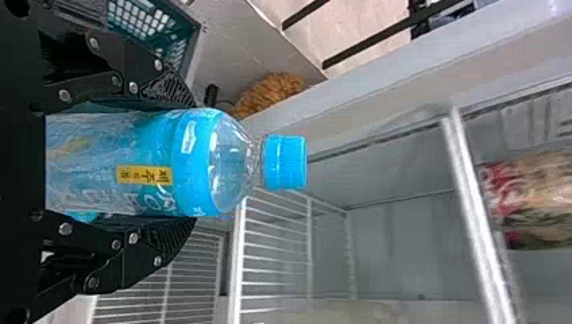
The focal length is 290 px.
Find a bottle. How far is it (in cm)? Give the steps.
Pixel: (173, 164)
Edges: (174, 111), (178, 214)
Span in pixels = √((178 - 174)² + (214 - 111)²) = 103 px
Actual span ≈ 5.6 cm
Distance from the camera = focal length · actual span / span in pixels = 290 · 5.6 / 103 = 15.8 cm
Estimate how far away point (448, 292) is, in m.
0.53
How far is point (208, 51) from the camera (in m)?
1.19
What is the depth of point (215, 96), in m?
1.39
